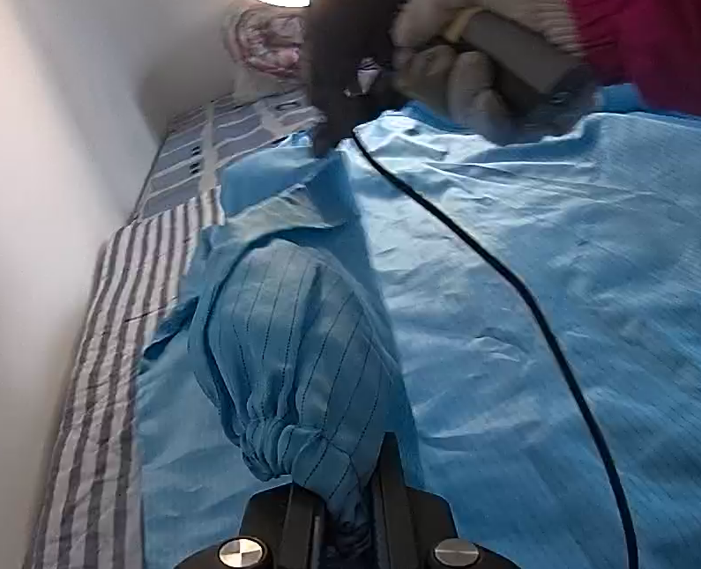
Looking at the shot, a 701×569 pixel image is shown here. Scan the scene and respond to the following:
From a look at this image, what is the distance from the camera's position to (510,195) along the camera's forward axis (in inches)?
19.51

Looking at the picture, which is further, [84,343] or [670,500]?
[84,343]

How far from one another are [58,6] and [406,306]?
2.530ft

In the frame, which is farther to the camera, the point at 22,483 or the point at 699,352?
the point at 22,483

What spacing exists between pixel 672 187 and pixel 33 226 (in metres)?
0.657

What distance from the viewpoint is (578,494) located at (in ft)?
0.781

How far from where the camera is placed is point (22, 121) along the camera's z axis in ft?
1.818

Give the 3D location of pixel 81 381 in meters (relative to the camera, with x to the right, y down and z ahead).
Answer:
(-0.242, 0.085, 0.442)

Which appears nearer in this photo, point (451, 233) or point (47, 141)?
point (451, 233)

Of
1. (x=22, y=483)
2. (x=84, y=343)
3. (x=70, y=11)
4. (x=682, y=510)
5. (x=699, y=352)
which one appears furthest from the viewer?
(x=70, y=11)

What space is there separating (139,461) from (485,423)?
0.231 metres

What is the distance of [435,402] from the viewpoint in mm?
310

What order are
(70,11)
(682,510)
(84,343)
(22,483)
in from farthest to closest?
1. (70,11)
2. (84,343)
3. (22,483)
4. (682,510)

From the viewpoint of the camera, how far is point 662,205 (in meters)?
0.408

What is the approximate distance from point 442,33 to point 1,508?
1.451 ft

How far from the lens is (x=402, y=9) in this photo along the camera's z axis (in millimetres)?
262

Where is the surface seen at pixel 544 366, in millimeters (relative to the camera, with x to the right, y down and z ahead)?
(117, 49, 312)

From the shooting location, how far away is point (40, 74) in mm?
627

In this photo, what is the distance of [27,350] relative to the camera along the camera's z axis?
1.505 ft

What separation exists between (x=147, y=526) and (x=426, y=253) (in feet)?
0.978

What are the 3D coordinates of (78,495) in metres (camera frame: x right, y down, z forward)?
(-0.190, 0.145, 0.324)

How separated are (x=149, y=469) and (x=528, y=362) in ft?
0.829

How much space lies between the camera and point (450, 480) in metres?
0.269
